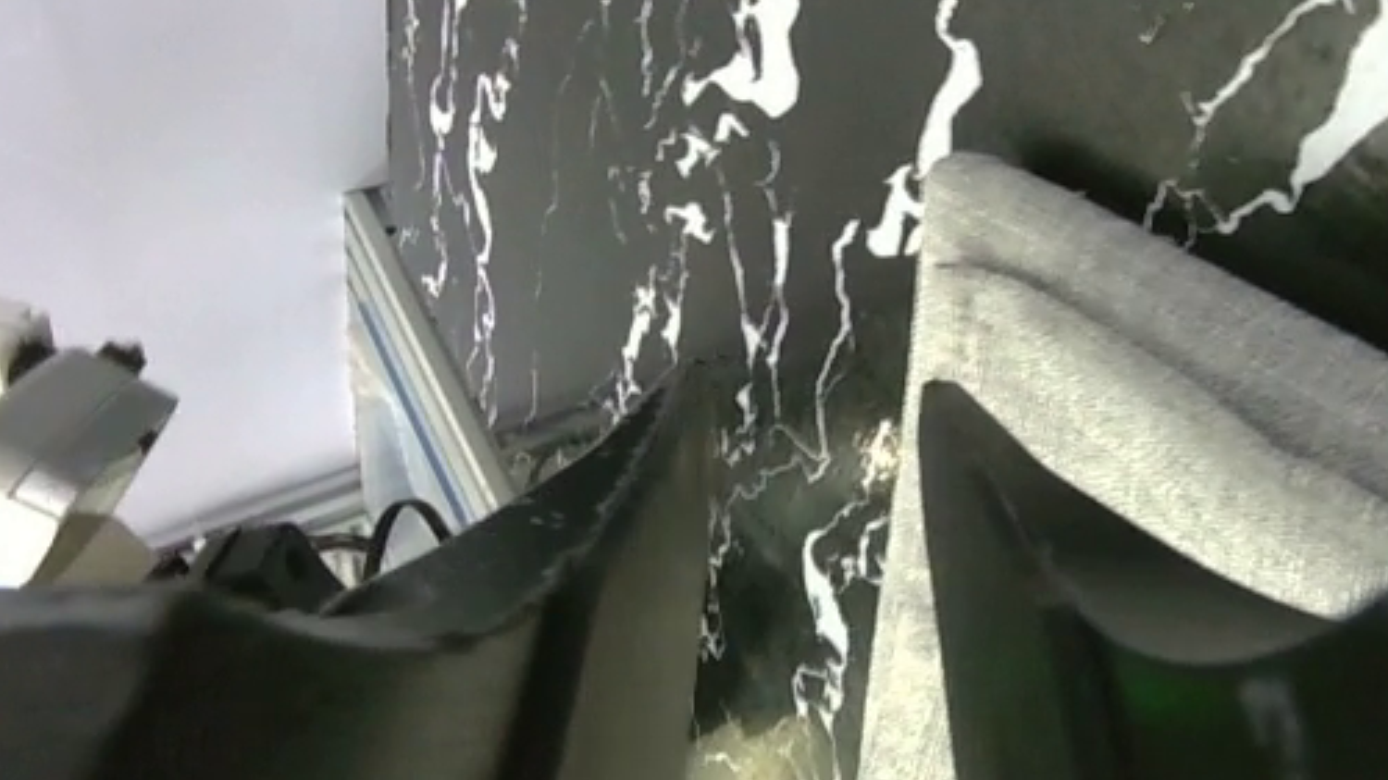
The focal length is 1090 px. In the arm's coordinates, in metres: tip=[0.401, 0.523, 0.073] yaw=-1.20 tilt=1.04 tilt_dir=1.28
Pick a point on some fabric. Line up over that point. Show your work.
Fabric: pixel (1281, 451)
Spot straight below the gripper: (964, 338)
Offset right in the picture ≈ 0.051 m
Offset up in the picture ≈ 0.002 m
Picture right, in the arm's axes = (cos(yaw), sin(yaw)) = (cos(-1.20), sin(-1.20)) = (0.362, -0.932)
Picture up, in the arm's axes = (-sin(yaw), cos(yaw)) = (0.932, 0.362)
Move = offset right * picture right + offset up * picture up = 0.051 * (0.362, -0.932) + 0.002 * (0.932, 0.362) = (0.020, -0.047) m
Target = tip + move = (0.401, 0.523) + (0.020, -0.047) = (0.421, 0.476) m
Length of the move = sqrt(0.020^2 + (-0.047)^2) = 0.051 m
Already lined up (within 0.02 m)? 0.051 >= 0.02, so no
